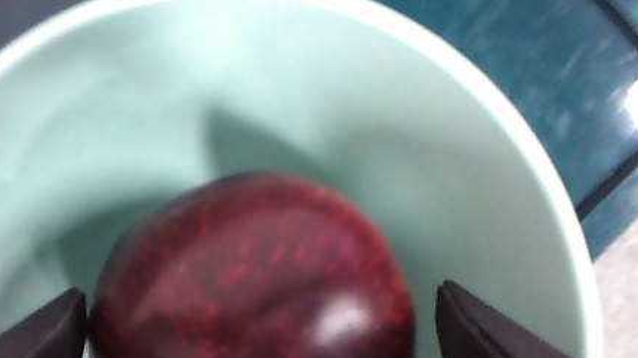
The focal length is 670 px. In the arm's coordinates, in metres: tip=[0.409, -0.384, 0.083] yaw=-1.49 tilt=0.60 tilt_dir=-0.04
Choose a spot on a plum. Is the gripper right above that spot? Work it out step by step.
Plum: at (253, 327)
Going straight down, the gripper lands at: (269, 304)
Error right in the image: about -0.004 m
Error up in the image: about -0.003 m
Image right, in the arm's axes = (cos(yaw), sin(yaw)) = (cos(-1.49), sin(-1.49)) = (0.081, -0.997)
Image up, in the arm's axes = (-sin(yaw), cos(yaw)) = (0.997, 0.081)
Move = error right * image right + error up * image up = -0.004 * (0.081, -0.997) + (-0.003) * (0.997, 0.081) = (-0.003, 0.004) m
New position = tip + move = (0.409, -0.384) + (-0.003, 0.004) = (0.406, -0.380) m
Distance to move = sqrt((-0.003)^2 + 0.004^2) = 0.005 m
Lined up (within 0.02 m)? 0.005 < 0.02, so yes
